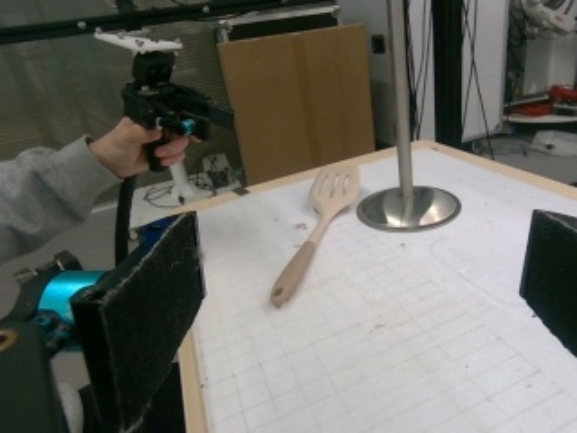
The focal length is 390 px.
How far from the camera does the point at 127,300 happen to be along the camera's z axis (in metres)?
0.072

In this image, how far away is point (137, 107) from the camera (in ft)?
1.526

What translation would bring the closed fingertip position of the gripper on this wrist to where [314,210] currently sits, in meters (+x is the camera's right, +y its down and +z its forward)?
(0.024, -0.016, 0.502)

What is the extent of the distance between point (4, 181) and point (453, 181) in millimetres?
613

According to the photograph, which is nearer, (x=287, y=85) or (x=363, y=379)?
(x=363, y=379)

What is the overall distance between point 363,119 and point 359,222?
186.7 centimetres

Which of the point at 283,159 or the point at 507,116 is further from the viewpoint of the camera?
the point at 507,116

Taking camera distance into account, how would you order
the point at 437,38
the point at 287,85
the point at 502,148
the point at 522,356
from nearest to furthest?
the point at 522,356, the point at 437,38, the point at 287,85, the point at 502,148

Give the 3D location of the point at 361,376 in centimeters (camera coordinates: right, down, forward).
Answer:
(5.9, 12.7, 30.8)

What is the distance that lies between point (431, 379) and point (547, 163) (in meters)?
2.603

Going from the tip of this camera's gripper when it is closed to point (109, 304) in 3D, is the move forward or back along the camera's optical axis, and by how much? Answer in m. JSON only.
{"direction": "back", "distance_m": 0.044}

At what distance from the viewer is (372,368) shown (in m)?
0.312

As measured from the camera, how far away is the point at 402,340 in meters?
0.333

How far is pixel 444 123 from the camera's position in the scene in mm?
1515

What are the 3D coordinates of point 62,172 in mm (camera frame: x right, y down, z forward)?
(-276, -54, 502)

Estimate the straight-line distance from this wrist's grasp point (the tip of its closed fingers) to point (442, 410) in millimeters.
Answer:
221

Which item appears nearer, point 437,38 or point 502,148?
point 437,38

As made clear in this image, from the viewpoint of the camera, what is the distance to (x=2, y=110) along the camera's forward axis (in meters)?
2.442

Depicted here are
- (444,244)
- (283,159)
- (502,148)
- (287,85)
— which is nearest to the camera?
(444,244)

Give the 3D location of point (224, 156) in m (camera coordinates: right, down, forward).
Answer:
(-0.474, -0.455, 3.001)

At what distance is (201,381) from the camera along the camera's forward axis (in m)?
0.338

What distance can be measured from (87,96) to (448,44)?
7.128 ft

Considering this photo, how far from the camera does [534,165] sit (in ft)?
7.764

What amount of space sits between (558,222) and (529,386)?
0.833 ft

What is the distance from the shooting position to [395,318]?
1.178 feet

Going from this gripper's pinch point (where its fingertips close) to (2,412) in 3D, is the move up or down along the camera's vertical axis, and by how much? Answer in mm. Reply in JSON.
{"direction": "down", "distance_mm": 16}

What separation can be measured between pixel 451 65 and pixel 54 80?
2.283 metres
